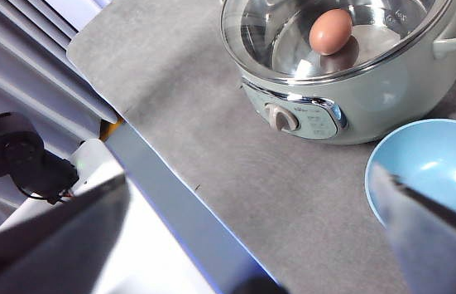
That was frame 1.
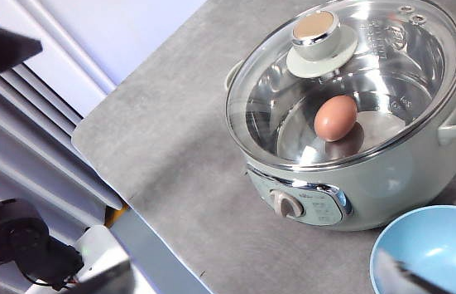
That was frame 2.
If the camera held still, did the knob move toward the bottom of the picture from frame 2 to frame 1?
no
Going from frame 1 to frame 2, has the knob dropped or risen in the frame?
dropped
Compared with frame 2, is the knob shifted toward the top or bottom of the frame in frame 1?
top
